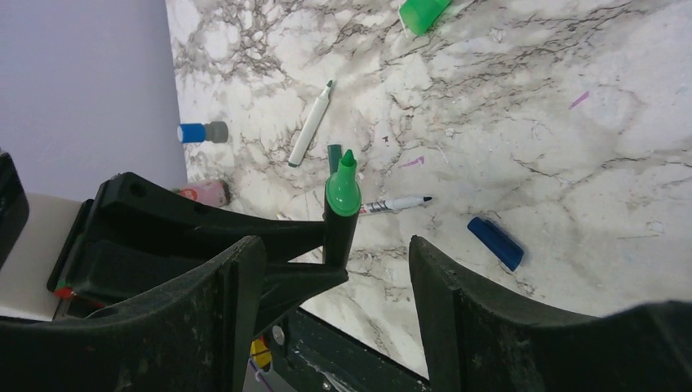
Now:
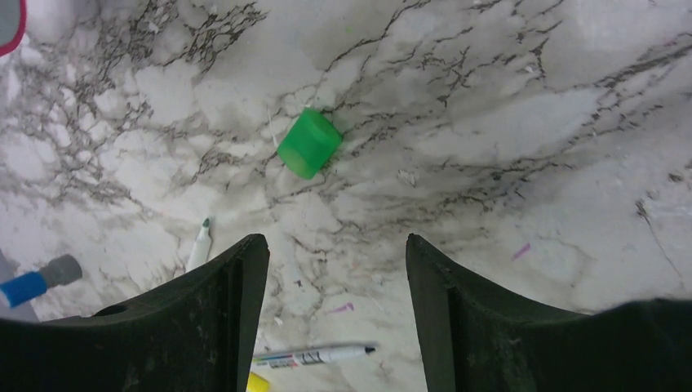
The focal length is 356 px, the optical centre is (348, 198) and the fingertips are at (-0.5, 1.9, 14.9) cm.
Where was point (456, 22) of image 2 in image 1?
out of view
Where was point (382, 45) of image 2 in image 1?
out of view
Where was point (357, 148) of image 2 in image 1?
[461, 11]
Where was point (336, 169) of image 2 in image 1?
[440, 31]
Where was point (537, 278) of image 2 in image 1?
[588, 126]
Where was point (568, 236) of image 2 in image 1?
[626, 82]
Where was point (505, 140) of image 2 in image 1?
out of view
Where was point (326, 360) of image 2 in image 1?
[390, 207]
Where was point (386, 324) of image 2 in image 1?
[447, 176]
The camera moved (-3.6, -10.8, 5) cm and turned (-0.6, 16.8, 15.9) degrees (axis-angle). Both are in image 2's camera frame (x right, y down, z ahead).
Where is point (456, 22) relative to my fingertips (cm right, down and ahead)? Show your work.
In image 1: out of view, so can't triangulate
Estimated depth ≈ 15.1 cm
Right of the camera = (x - centre x) × depth / focal length = (456 - 348) × 15.1 / 356 = 4.6 cm
Down from the camera = (y - centre y) × depth / focal length = (22 - 198) × 15.1 / 356 = -7.5 cm
Offset = (right, down, depth) - fingertips = (4.6, -7.5, 15.1) - (-0.5, 1.9, 14.9) = (5.1, -9.4, 0.2) cm
Between the fingers? no
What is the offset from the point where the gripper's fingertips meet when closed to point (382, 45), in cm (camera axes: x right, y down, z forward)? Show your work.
In image 1: out of view, so can't triangulate
Estimated depth ≈ 16.8 cm
Right of the camera = (x - centre x) × depth / focal length = (382 - 348) × 16.8 / 356 = 1.6 cm
Down from the camera = (y - centre y) × depth / focal length = (45 - 198) × 16.8 / 356 = -7.2 cm
Offset = (right, down, depth) - fingertips = (1.6, -7.2, 16.8) - (-0.5, 1.9, 14.9) = (2.1, -9.1, 1.9) cm
Between the fingers? no
